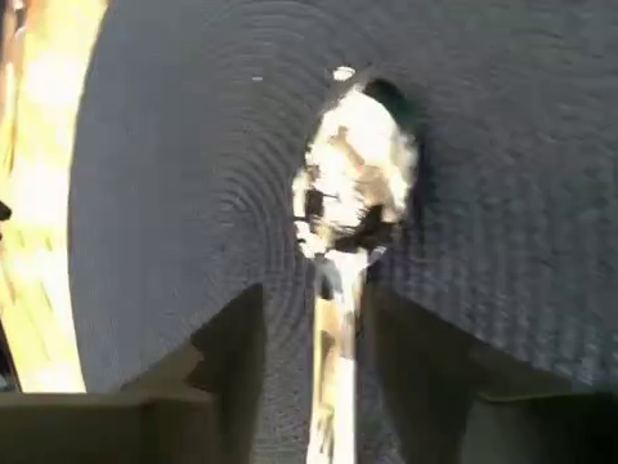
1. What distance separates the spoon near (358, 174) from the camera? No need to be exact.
About 13 centimetres
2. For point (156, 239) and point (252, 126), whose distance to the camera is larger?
Point (156, 239)
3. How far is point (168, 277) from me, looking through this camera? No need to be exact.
About 23 centimetres
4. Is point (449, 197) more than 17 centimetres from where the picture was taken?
No
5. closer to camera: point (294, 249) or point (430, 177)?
Point (430, 177)
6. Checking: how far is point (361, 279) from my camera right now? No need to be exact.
About 13 centimetres
